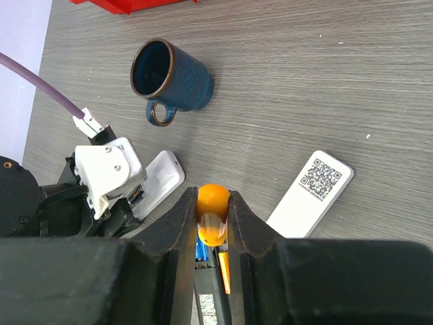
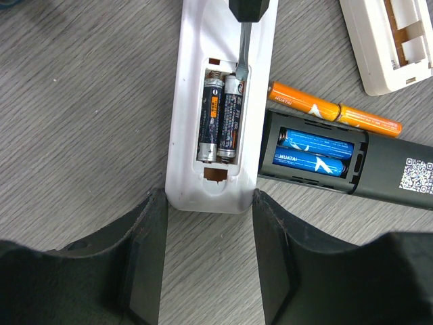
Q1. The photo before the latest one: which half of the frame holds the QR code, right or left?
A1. right

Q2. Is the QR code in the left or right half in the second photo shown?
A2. right

